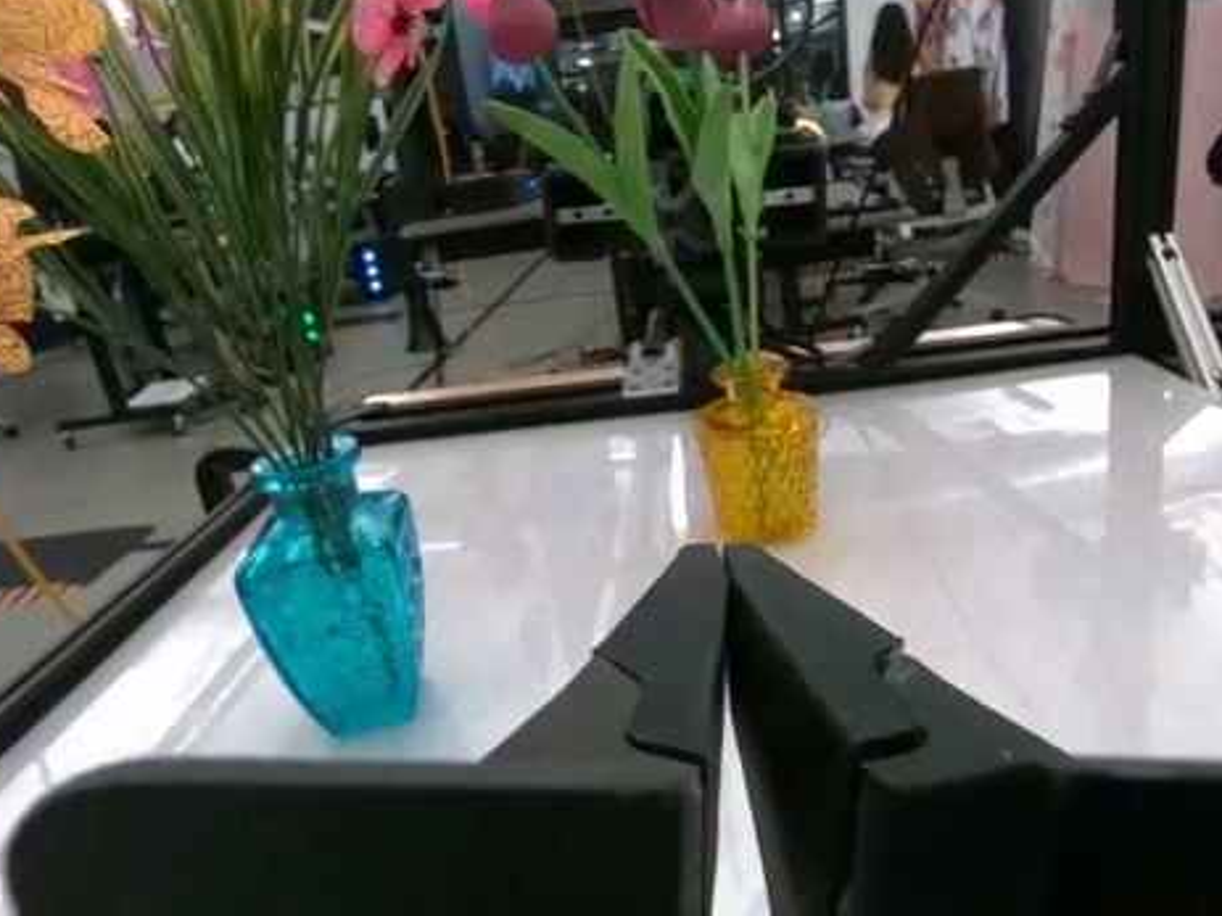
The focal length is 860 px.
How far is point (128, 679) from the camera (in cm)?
46.2
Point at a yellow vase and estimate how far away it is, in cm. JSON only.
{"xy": [756, 426], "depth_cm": 49.9}
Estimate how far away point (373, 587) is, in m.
0.37
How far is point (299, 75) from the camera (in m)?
0.29
